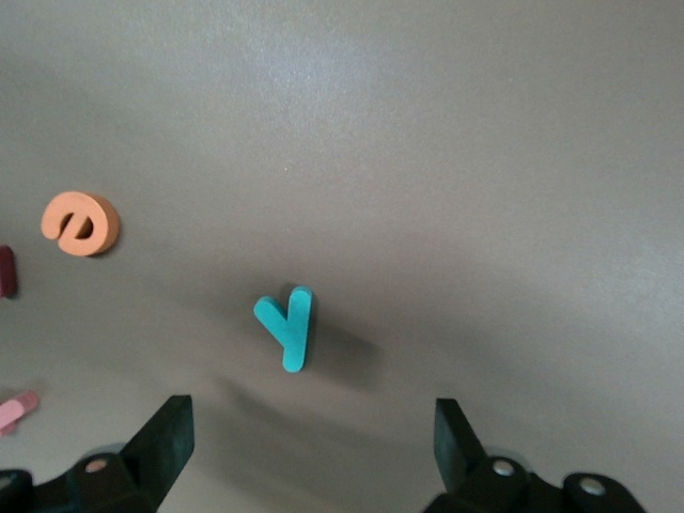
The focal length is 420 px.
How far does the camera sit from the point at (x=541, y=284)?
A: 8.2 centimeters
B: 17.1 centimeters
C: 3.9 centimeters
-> B
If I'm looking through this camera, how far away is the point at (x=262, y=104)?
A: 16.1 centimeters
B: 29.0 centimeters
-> A
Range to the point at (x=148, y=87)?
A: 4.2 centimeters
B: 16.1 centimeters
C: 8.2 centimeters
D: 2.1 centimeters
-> B
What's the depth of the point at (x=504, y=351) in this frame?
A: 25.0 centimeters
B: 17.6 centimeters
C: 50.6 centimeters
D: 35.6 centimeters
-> B
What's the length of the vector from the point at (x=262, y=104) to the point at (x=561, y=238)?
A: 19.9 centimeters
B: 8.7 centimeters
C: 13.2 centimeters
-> C
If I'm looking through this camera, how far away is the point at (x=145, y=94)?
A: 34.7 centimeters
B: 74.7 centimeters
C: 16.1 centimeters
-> C
